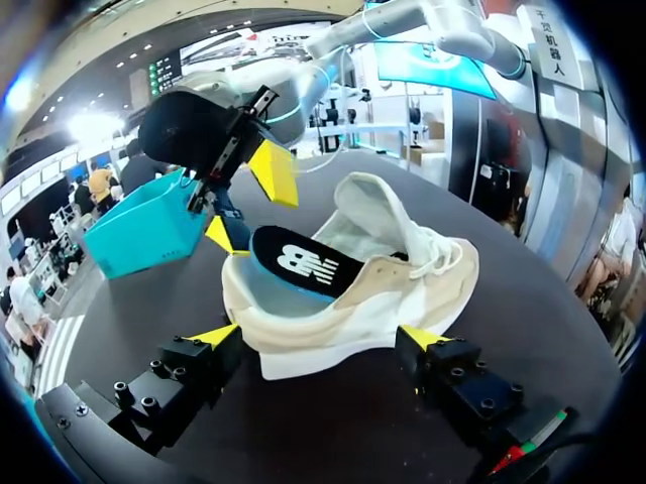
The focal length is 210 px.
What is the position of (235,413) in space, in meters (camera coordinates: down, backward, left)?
(0.160, -0.146, 0.082)

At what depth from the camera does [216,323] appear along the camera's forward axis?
0.243 meters

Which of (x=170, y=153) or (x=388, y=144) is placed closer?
(x=170, y=153)

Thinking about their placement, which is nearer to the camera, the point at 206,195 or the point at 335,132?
the point at 206,195

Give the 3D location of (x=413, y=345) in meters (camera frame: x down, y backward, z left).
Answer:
(0.045, -0.083, -0.042)

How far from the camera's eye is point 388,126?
2047 mm

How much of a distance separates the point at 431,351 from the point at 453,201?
0.499 m

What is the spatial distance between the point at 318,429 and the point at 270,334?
0.335 ft

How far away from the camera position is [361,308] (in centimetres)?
14.0

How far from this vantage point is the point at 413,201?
0.460m

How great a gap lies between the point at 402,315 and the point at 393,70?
1481 mm

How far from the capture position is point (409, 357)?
84 mm

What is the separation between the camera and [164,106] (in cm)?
10.4

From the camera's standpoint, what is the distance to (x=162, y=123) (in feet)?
0.369

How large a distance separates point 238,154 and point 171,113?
0.073 metres

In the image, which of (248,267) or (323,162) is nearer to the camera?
(248,267)

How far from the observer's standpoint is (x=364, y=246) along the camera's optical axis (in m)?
0.189
